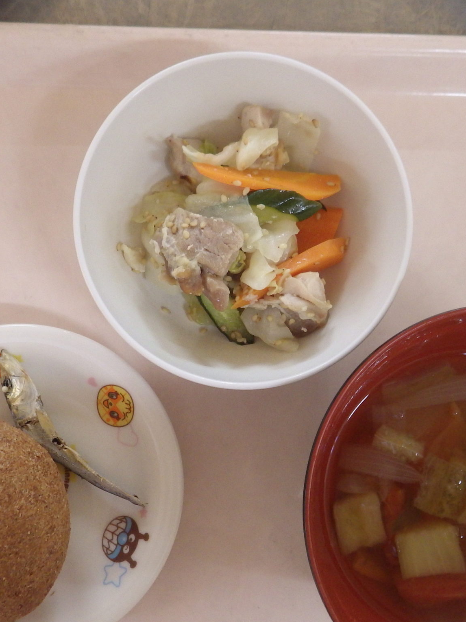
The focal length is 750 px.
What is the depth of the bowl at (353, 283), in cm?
26.5
